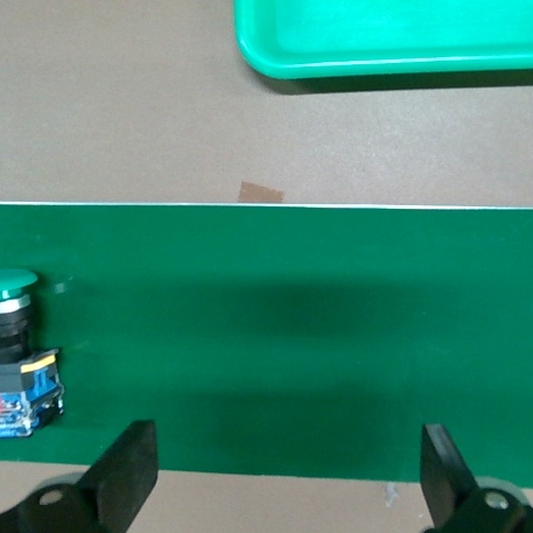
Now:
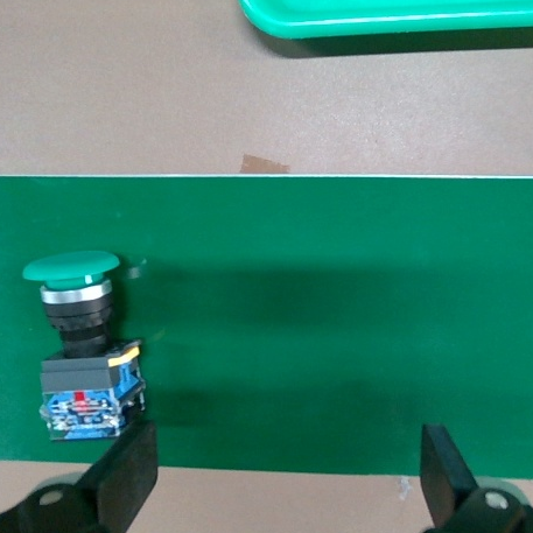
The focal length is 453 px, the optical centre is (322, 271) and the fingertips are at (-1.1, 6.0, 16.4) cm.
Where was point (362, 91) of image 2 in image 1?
[351, 125]
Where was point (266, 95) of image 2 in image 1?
[263, 127]
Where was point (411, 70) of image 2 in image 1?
[395, 106]
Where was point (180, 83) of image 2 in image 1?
[183, 116]
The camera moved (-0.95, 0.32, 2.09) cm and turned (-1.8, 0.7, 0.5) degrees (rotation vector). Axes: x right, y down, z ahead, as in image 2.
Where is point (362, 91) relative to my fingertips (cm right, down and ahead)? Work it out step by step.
In image 1: (351, 125)
Lens distortion: small
Without the rotation = (351, 125) rotated by (1.8, -0.7, -0.5) degrees = (344, 109)
Parallax in x = 344 - 362 = -18 px
Pixels from centre = 344 - 322 = 22 px
Depth = (focal length · move right - pixels from centre · move ahead) / parallax = (453 · (-0.95) - 22 · 2.09) / (-18) = (-430.35 - 45.98) / (-18) = -476.33 / (-18) = 26.5 cm
Right of the camera = (x - centre x) · depth / focal length = (362 - 322) · 26.5 / 453 = 2.3 cm
Down from the camera = (y - centre y) · depth / focal length = (91 - 271) · 26.5 / 453 = -10.5 cm
Offset = (right, down, depth) - fingertips = (2.3, -10.5, 26.5) - (-1.1, 6.0, 16.4) = (3.4, -16.5, 10.1) cm
Between the fingers? no
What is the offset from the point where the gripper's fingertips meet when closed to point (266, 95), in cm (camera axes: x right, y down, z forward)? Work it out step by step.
In image 1: (263, 127)
Lens distortion: small, but the point shifts too little to triangulate reliably
Estimated depth ≈ 26.9 cm
Right of the camera = (x - centre x) · depth / focal length = (266 - 322) · 26.9 / 453 = -3.3 cm
Down from the camera = (y - centre y) · depth / focal length = (95 - 271) · 26.9 / 453 = -10.5 cm
Offset = (right, down, depth) - fingertips = (-3.3, -10.5, 26.9) - (-1.1, 6.0, 16.4) = (-2.2, -16.5, 10.5) cm
Between the fingers? no
